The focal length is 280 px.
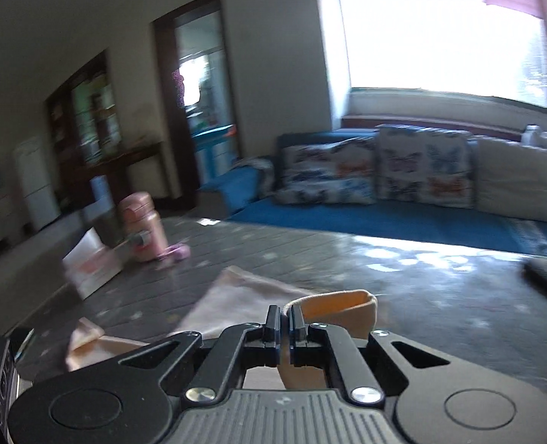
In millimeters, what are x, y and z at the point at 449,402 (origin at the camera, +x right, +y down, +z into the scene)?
(40, 40, 44)

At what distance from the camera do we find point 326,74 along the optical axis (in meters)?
1.825

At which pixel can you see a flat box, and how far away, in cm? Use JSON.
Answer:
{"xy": [94, 269], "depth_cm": 51.8}

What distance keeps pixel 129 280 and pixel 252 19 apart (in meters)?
2.162

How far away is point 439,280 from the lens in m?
0.422

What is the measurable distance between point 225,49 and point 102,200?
3.021 metres

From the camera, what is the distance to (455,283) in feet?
1.340

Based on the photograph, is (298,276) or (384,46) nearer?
(298,276)

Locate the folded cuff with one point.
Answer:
[335,305]

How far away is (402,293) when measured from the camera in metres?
0.413

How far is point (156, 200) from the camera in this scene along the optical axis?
10.104 feet

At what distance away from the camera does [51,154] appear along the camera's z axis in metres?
3.643

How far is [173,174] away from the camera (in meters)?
2.837

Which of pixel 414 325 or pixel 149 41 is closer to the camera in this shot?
pixel 414 325

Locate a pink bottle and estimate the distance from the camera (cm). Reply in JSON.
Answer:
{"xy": [145, 228], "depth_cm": 58.5}

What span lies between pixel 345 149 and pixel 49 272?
3.018 metres

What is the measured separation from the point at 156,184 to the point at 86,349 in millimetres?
2876

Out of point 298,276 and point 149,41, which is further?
point 149,41

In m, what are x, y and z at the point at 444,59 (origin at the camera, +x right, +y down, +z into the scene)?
(1.539, -1.548, 1.935)

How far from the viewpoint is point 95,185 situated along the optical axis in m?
3.762
